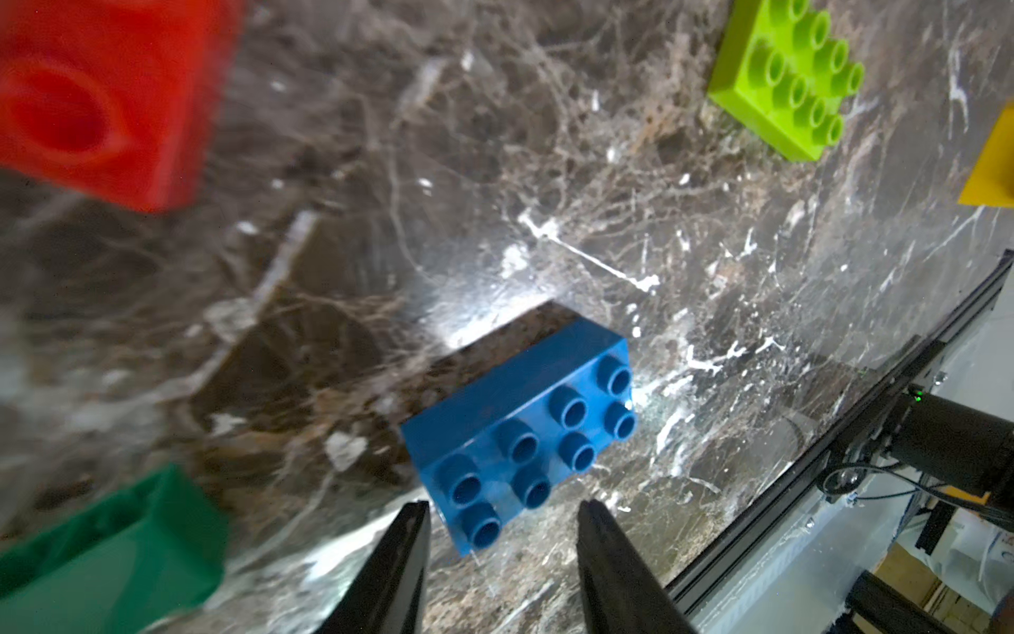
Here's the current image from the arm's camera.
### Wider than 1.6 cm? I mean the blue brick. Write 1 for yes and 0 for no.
1

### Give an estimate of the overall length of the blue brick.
6.3 cm

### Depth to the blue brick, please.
8.9 cm

